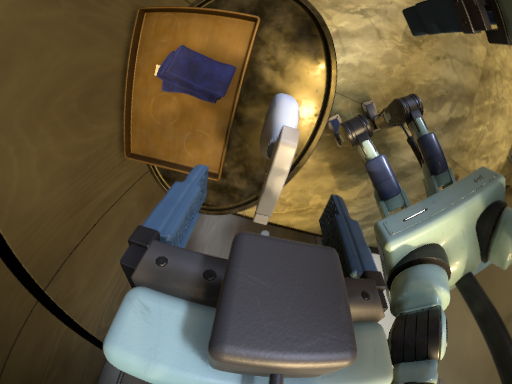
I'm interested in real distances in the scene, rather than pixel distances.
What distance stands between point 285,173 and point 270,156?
0.050m

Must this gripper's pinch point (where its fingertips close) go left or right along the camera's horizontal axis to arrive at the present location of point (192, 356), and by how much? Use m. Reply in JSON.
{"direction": "left", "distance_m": 0.026}

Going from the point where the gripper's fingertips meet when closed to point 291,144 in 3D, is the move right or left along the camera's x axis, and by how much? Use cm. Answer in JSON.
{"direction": "right", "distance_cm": 2.6}

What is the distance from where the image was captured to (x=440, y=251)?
287 mm

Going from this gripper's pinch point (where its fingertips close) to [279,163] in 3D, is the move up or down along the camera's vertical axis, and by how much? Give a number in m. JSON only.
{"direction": "up", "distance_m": 0.030}

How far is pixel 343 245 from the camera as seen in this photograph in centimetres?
10.8

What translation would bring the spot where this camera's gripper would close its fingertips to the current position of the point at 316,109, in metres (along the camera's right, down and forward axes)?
(0.113, -0.169, 0.222)

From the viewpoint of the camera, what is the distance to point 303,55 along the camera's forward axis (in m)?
0.325

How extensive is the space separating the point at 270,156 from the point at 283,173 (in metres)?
0.049

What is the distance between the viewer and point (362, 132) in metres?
0.523

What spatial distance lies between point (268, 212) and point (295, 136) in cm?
9.1

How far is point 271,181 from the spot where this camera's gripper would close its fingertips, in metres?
0.056

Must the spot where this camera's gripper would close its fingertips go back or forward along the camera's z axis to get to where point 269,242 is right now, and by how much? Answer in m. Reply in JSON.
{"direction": "back", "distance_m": 0.104}

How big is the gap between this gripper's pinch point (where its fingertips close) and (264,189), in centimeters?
6.1

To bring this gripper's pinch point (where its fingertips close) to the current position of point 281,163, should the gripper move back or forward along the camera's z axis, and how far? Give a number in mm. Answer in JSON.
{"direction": "forward", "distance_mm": 43}

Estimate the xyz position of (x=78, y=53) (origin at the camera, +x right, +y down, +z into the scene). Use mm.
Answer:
(-283, -221, 185)

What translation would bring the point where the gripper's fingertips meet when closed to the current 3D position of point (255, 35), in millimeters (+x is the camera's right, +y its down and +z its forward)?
(-10, -280, 133)

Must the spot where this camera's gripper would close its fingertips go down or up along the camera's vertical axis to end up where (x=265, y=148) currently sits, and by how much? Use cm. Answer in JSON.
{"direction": "up", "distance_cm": 6.5}

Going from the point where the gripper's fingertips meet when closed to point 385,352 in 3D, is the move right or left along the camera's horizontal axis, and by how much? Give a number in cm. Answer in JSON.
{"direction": "right", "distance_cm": 3.5}

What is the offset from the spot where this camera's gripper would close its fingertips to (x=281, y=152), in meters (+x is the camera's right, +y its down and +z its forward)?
(0.016, -0.041, 0.039)
